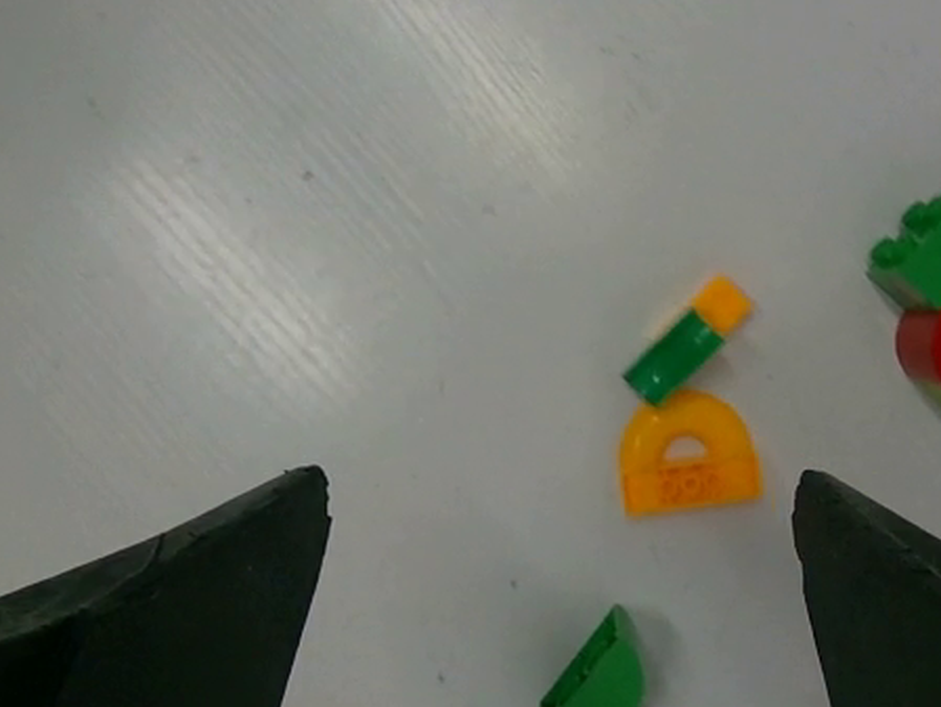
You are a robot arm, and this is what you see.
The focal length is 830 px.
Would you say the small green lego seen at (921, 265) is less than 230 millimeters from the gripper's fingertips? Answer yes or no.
yes
